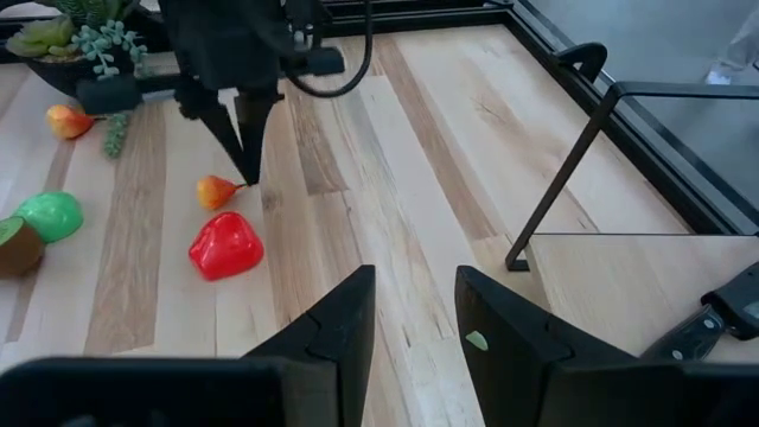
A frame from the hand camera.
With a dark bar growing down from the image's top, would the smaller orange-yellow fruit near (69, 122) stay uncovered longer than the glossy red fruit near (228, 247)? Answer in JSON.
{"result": "no"}
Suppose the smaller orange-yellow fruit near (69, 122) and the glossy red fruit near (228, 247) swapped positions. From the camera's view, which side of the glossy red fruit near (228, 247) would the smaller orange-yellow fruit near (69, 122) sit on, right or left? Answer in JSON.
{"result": "right"}
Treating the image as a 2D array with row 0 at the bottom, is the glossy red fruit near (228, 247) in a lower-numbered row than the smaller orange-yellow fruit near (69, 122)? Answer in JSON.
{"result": "yes"}
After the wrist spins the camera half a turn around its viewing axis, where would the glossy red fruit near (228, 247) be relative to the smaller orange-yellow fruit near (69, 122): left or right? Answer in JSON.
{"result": "left"}
